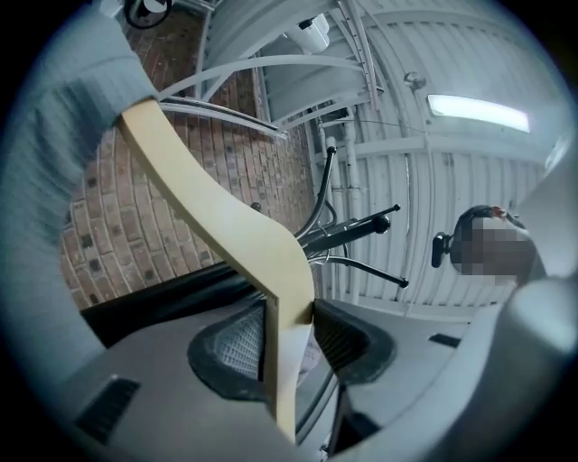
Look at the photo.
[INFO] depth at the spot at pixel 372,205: 1.4 m.
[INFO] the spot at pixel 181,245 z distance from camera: 0.5 m.
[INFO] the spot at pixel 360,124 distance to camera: 1.2 m.
